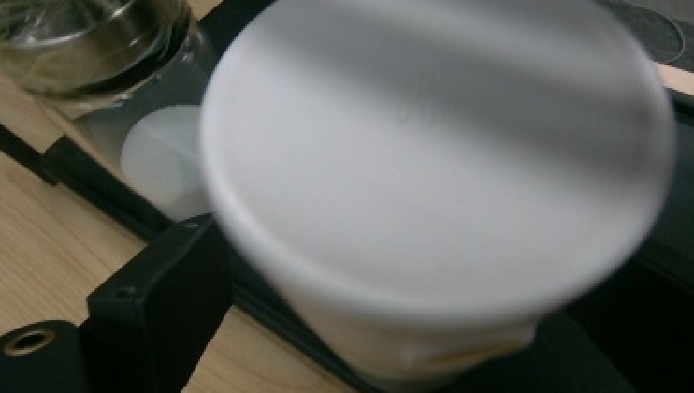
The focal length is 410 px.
Distance from camera to the spot at pixel 88,43: does it exceed 2 inches?
Answer: Yes
depth from camera for the spot at pixel 81,289
Answer: 7.7 inches
So how far away from us is the spot at pixel 163,29 in this picture?
Answer: 4.7 inches
Okay, the spot at pixel 27,313 versus the spot at pixel 98,139: which one's closer to the camera?
Answer: The spot at pixel 98,139
depth from camera for the spot at pixel 55,169
Answer: 8.3 inches
Report the depth value at the spot at pixel 171,283.
Answer: 2.8 inches
distance the spot at pixel 98,139 and the spot at pixel 27,313
Answer: 4.5 inches
I need the actual distance from the spot at pixel 88,43 to the spot at pixel 171,283, not the on-screen one.
Answer: 3.0 inches
